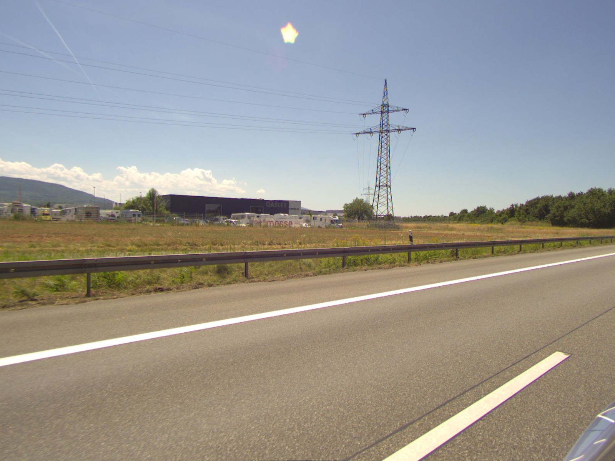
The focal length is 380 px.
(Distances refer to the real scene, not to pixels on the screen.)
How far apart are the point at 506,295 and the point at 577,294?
5.16 feet

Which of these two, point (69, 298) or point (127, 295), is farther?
point (127, 295)

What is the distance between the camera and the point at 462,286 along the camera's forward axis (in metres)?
9.41

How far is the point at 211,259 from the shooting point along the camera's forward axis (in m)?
10.0

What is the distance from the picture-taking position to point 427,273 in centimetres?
1189

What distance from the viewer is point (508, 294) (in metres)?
8.28

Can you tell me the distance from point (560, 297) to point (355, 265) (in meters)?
6.67

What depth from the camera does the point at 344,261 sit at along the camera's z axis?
44.4 feet

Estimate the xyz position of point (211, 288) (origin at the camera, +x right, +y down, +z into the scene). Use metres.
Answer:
(-2.24, 1.30, 8.95)

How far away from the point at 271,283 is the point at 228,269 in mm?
4108

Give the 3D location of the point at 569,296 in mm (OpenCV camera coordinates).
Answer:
(5563, 1347, 8178)

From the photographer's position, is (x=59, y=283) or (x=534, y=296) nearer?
(x=534, y=296)

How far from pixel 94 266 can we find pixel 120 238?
9.95 m

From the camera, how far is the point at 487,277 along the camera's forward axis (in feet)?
36.0

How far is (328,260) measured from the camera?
49.8 ft

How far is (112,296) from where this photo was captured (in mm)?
7822

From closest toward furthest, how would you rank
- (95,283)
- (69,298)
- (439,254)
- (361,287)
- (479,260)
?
(69,298) < (361,287) < (95,283) < (479,260) < (439,254)

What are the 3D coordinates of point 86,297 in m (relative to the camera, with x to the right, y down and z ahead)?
(-4.40, 1.29, 7.58)

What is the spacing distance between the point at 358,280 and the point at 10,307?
7614 millimetres

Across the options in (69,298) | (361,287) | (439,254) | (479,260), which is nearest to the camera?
(69,298)

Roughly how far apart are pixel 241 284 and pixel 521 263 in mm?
11364

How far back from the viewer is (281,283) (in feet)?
32.2
